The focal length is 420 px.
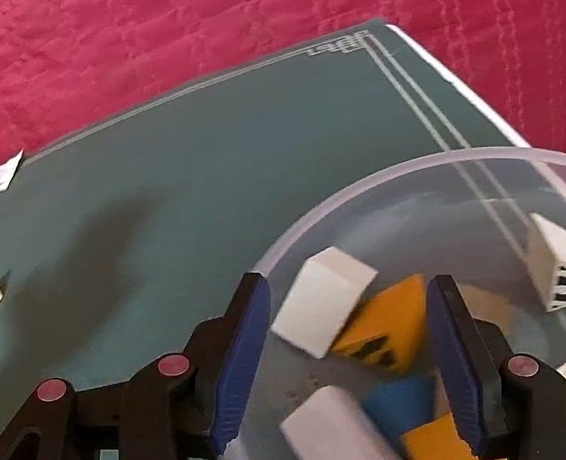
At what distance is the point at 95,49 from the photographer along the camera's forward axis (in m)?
0.598

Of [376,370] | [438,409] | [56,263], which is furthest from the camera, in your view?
[56,263]

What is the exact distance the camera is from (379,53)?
0.460 m

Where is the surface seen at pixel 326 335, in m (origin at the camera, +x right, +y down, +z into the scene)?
(0.020, 0.051, 0.202)

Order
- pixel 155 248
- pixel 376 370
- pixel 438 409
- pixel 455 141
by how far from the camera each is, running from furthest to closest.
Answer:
pixel 155 248 > pixel 455 141 > pixel 376 370 > pixel 438 409

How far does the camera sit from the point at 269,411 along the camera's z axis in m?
0.178

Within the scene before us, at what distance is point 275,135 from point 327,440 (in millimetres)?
295

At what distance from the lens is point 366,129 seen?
0.346m

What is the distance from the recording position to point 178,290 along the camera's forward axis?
0.281 m

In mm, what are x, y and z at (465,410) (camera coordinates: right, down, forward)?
(35, 37, 74)

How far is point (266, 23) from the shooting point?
594 mm

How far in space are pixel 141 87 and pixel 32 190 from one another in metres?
0.243

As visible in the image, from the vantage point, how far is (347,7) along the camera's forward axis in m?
0.579

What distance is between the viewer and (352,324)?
0.647 feet

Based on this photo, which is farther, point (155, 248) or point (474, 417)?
point (155, 248)

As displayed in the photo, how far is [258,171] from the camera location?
1.172 feet

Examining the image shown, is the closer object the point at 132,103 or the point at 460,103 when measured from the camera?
the point at 460,103

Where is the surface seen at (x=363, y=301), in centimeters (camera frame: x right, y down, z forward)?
(3.8, 3.5, 20.2)

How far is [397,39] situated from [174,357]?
497 mm

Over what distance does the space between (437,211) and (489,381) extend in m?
0.177

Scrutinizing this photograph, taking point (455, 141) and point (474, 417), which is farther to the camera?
point (455, 141)

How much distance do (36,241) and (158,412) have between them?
422mm

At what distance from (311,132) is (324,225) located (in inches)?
6.56
